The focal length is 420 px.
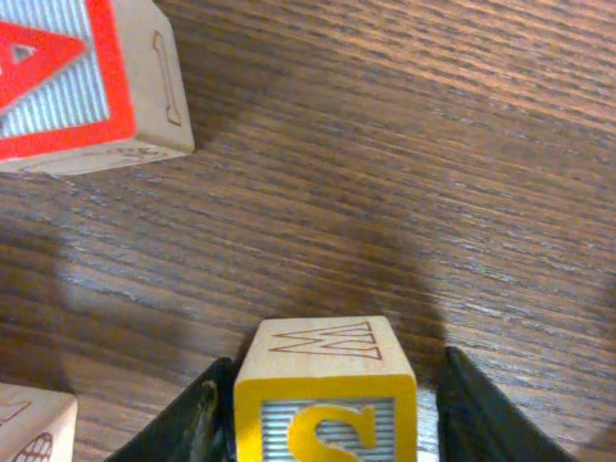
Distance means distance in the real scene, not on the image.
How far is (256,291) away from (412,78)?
0.202 feet

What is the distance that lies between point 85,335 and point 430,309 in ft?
0.276

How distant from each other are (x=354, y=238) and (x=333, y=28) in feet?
0.157

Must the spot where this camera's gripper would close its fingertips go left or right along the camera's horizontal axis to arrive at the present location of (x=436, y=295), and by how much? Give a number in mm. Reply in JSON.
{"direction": "right", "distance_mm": 28}

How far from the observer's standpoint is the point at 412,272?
9.9cm

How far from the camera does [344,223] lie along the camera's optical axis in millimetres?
98

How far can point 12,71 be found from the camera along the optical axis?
0.219ft

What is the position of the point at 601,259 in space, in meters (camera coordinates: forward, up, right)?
(0.097, -0.007, 0.071)

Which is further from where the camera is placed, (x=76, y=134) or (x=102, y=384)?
(x=102, y=384)

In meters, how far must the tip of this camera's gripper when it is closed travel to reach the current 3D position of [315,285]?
0.022

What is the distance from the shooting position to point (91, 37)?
66 millimetres

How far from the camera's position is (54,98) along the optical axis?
0.067 meters

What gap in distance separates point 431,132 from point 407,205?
18 millimetres

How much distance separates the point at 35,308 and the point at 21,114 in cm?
5.5

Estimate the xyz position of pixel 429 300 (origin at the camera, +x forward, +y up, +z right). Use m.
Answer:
(0.099, -0.017, 0.029)

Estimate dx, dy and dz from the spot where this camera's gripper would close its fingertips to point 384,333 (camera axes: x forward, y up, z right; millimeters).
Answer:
(-7, 12, 13)

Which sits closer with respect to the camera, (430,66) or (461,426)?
(461,426)

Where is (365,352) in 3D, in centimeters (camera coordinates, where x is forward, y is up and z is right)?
(7.9, -2.3, 1.1)

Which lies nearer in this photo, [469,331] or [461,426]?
[461,426]

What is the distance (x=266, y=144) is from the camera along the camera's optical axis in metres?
0.097

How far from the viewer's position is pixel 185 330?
102 mm

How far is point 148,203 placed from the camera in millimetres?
99

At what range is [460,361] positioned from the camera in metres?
0.083

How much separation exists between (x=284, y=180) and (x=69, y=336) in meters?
0.065
